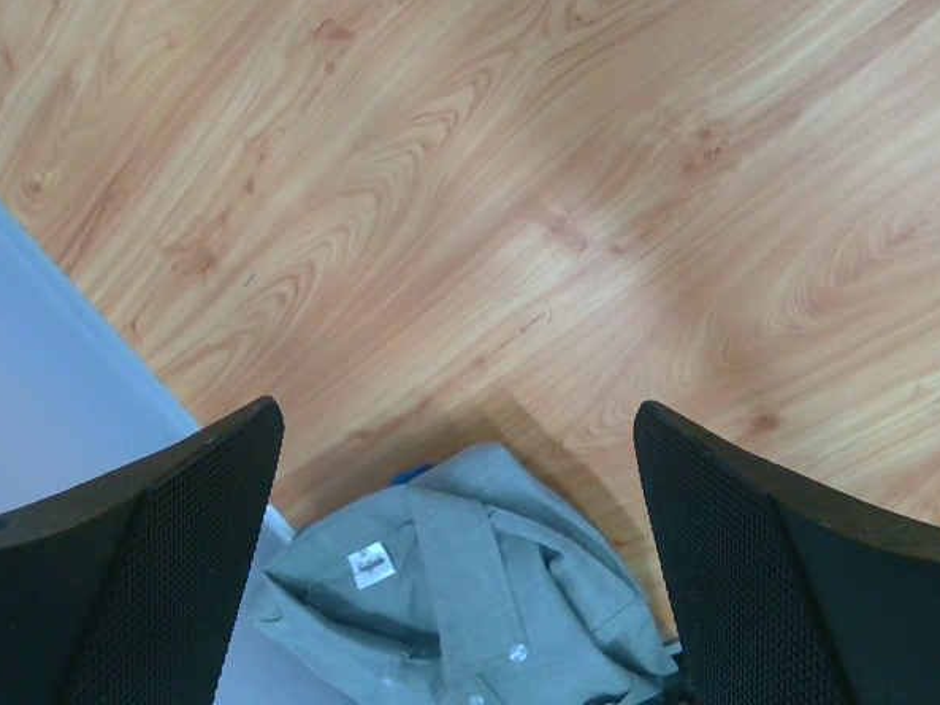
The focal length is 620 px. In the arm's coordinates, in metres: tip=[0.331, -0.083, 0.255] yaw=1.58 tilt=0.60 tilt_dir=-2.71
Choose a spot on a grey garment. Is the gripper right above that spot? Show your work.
Grey garment: pixel (511, 605)
Where the gripper would land: (569, 241)
Offset right in the image ~ -0.015 m
Offset up in the image ~ -0.212 m
Image right, in the arm's axes = (cos(yaw), sin(yaw)) = (cos(1.58), sin(1.58)) = (-0.009, 1.000)
Image up, in the arm's axes = (-sin(yaw), cos(yaw)) = (-1.000, -0.009)
Move = offset right * image right + offset up * image up = -0.015 * (-0.009, 1.000) + (-0.212) * (-1.000, -0.009) = (0.212, -0.013) m
Target = tip + move = (0.331, -0.083) + (0.212, -0.013) = (0.543, -0.096) m
Length of the move = sqrt(0.212**2 + (-0.013)**2) = 0.212 m
Lined up (within 0.02 m)? 0.212 >= 0.02, so no
